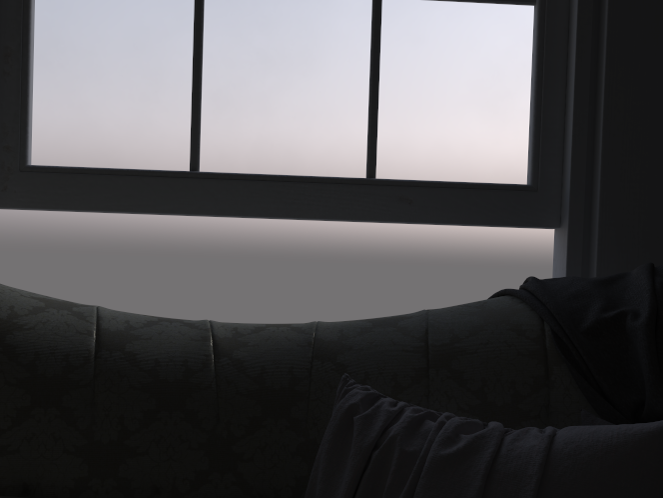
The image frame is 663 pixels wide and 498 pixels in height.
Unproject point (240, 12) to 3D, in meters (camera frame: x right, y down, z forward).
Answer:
(-0.22, -0.57, 2.15)

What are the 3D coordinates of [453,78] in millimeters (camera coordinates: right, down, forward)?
(299, -415, 2193)

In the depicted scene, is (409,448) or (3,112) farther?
(3,112)

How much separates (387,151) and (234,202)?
1.30 feet

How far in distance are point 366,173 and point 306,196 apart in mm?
162

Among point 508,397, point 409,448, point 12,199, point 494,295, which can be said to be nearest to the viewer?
point 409,448

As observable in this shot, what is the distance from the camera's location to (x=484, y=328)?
1608 millimetres

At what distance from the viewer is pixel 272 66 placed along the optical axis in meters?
2.16

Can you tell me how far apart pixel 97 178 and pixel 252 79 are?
439mm

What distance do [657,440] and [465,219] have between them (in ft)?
3.38

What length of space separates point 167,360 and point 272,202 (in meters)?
0.67

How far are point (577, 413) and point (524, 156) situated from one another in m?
0.88

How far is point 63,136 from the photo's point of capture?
2118 mm

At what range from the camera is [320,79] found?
2.17 metres

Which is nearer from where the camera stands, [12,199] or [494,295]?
[494,295]

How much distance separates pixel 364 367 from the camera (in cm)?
156

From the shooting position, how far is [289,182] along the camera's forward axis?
2.13m

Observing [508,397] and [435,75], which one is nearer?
[508,397]

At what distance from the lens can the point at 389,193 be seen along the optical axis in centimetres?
215

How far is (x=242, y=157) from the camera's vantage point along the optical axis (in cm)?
215

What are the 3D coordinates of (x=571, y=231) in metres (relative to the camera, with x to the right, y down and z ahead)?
(0.57, -0.04, 2.13)

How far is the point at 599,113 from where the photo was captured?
2.13 metres

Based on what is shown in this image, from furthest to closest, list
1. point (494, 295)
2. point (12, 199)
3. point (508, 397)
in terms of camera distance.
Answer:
point (12, 199)
point (494, 295)
point (508, 397)
